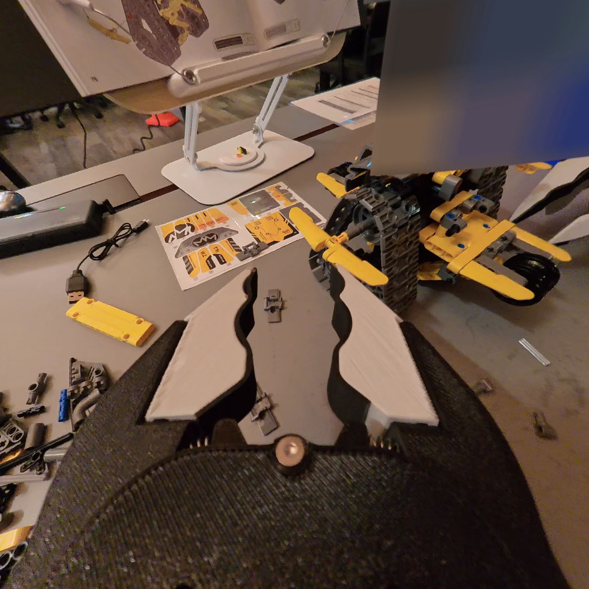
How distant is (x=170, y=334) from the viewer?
0.284ft

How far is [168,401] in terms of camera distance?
6.6cm

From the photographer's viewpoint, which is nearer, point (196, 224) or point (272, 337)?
point (272, 337)

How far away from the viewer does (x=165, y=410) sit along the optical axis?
64 millimetres

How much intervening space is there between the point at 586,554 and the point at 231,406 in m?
0.21

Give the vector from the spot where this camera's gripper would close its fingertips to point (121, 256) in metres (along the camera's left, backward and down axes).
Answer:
(0.206, -0.141, -0.031)

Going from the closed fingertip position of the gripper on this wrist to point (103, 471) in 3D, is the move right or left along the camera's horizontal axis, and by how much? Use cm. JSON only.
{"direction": "left", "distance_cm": 4.0}

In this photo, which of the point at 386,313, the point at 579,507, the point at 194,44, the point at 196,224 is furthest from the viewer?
the point at 196,224

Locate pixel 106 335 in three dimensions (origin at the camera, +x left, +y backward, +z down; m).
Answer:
(0.174, -0.229, 0.038)

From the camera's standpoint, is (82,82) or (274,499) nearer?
(274,499)

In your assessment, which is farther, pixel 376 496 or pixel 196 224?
pixel 196 224

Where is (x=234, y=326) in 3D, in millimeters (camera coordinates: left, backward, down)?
(22, -90, 12)

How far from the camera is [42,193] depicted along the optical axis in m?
0.39

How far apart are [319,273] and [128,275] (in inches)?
8.32

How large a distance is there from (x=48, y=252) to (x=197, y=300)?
8.61 inches

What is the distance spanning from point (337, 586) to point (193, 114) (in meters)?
0.40

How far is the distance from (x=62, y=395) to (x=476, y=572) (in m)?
0.26

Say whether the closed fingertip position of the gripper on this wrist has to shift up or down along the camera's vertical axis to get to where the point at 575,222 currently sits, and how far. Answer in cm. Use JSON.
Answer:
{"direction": "up", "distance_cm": 4.4}

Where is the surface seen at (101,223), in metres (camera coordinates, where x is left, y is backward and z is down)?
(0.258, -0.330, -0.094)

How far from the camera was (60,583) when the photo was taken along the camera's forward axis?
3.7cm

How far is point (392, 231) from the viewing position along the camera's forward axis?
0.16m

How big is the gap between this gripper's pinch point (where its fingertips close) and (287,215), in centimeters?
19.8

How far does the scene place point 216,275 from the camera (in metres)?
0.27

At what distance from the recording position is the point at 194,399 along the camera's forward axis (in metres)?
0.07

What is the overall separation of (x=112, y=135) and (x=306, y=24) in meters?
3.10

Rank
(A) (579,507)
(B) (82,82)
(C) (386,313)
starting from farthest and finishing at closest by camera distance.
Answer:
(B) (82,82) → (A) (579,507) → (C) (386,313)

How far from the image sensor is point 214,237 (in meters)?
0.31
